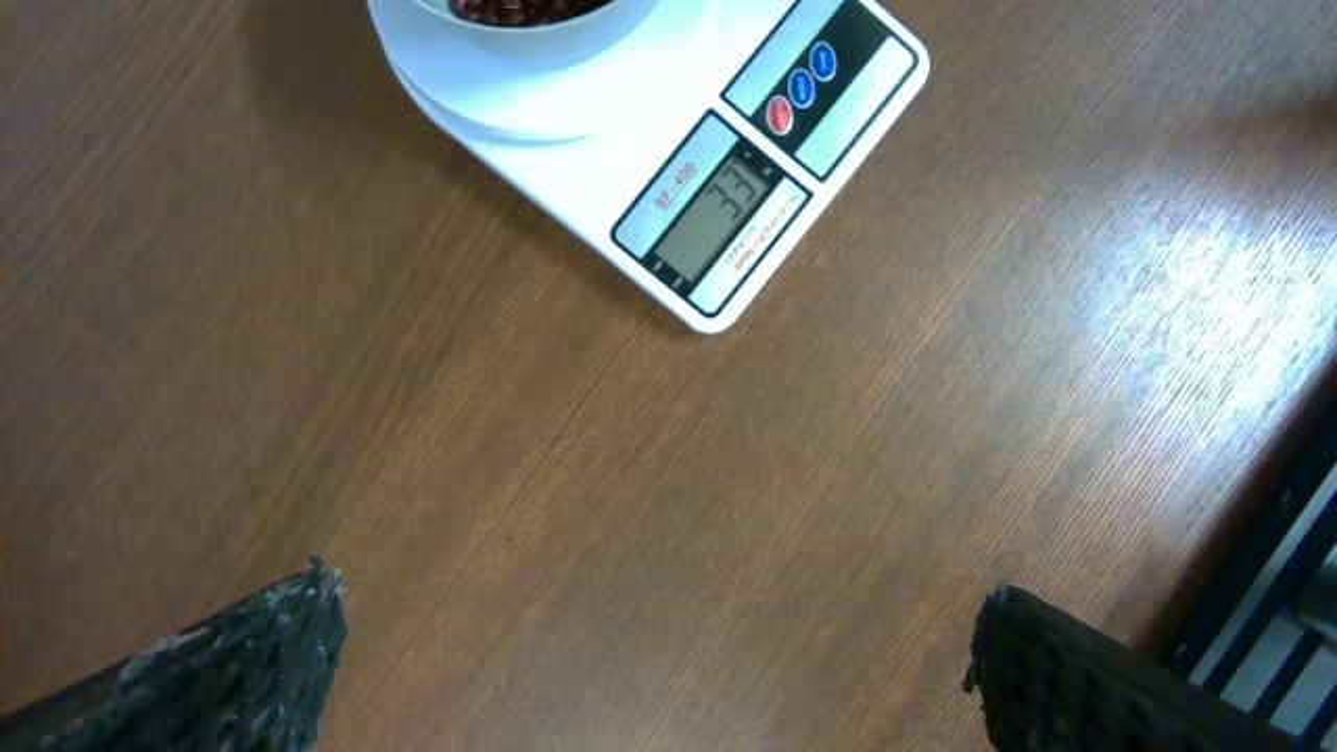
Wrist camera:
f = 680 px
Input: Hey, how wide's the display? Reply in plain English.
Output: The real-world width of the display is close to 2.1 cm.
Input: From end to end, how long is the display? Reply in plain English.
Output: The estimated length of the display is 5.1 cm.
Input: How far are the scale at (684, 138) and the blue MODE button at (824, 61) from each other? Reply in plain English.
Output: In the real scene, the scale at (684, 138) and the blue MODE button at (824, 61) are separated by 6.7 cm, point to point.
